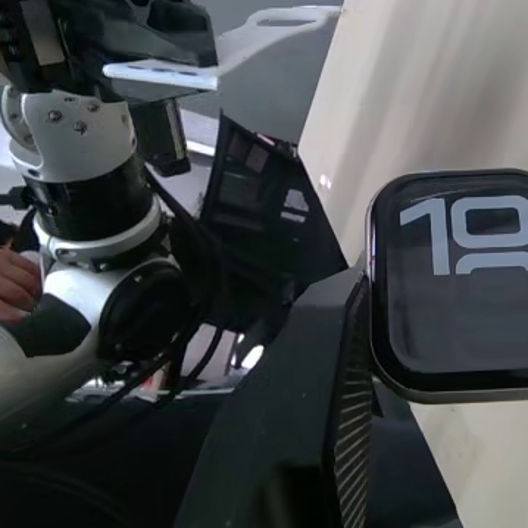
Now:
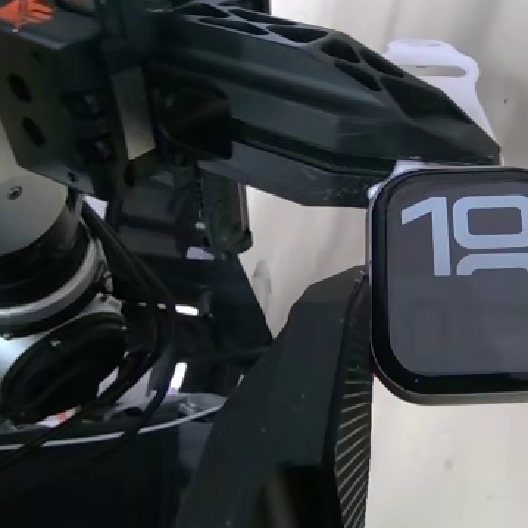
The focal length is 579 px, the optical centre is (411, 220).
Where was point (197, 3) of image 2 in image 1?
moved
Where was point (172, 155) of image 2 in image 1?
moved
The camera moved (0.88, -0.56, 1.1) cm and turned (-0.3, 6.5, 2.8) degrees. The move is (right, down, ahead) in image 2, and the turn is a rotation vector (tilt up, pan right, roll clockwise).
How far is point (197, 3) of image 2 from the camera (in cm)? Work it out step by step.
Match in image 1: it moved, so can't triangulate
Depth by eye ~ 12.3 cm
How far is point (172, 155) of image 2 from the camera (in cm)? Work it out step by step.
Match in image 1: it moved, so can't triangulate
Depth by eye ~ 13.0 cm
